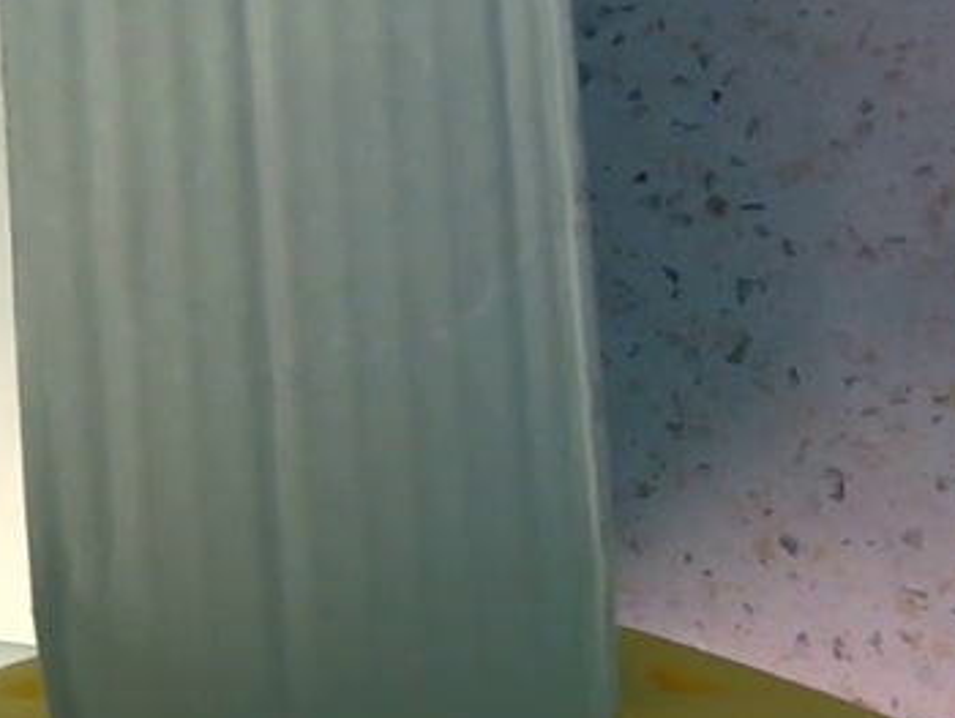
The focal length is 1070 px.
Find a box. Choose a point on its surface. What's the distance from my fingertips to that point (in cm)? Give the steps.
Where the fingertips would meet: pixel (358, 683), depth ≈ 9.3 cm
Box: pixel (287, 222), depth ≈ 6.8 cm
Ahead = object depth - fingertip depth = 6.8 - 9.3 = -2.5 cm
Right of the fingertips ≈ -0.5 cm
Down from the fingertips ≈ -3.9 cm
Straight-line distance = sqrt(ahead^2 + right^2 + down^2) = sqrt((-2.5)^2 + (-0.5)^2 + (-3.9)^2) = 4.7 cm
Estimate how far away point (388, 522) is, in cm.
6.8
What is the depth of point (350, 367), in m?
0.07
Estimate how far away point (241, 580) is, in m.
0.07
